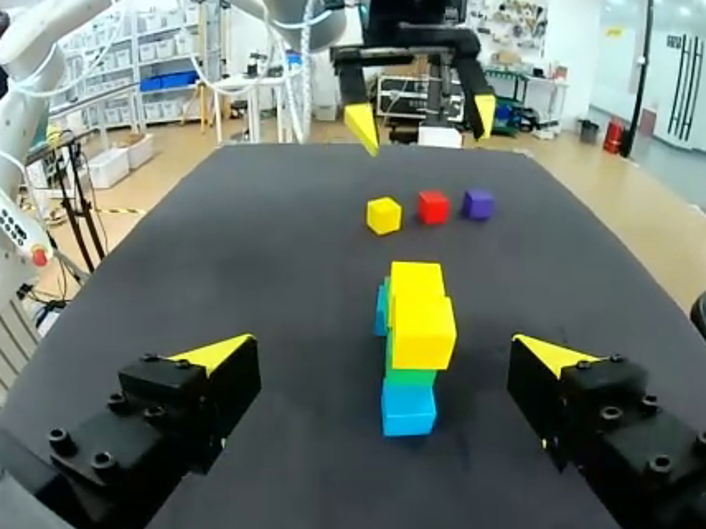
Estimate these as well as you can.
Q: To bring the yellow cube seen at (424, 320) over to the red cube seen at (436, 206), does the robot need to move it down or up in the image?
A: Up
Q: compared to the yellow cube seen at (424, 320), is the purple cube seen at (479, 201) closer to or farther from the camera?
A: Farther
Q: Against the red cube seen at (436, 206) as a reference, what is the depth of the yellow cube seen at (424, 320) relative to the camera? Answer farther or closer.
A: Closer
